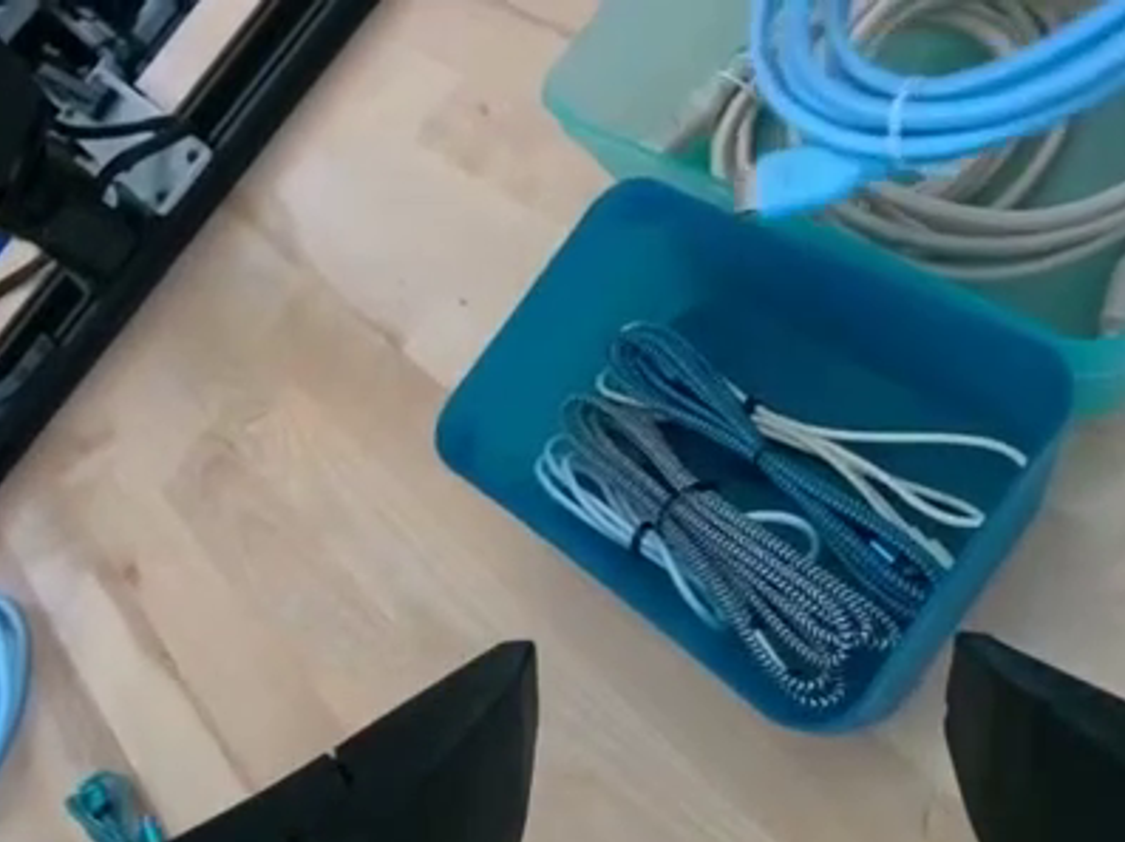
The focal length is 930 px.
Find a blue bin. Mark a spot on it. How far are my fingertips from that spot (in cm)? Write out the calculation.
Where the fingertips would meet: at (736, 674), depth ≈ 10.9 cm
Blue bin: at (854, 344), depth ≈ 32.7 cm
Forward = object depth - fingertip depth = 32.7 - 10.9 = 21.8 cm
Right of the fingertips ≈ 6.3 cm
Down from the fingertips ≈ -8.0 cm
Distance = √(forward² + right² + down²) = √(21.8² + 6.3² + (-8.0)²) = 24.1 cm
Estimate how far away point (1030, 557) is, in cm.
29.8
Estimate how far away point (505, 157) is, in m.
0.468
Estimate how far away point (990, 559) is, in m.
0.260
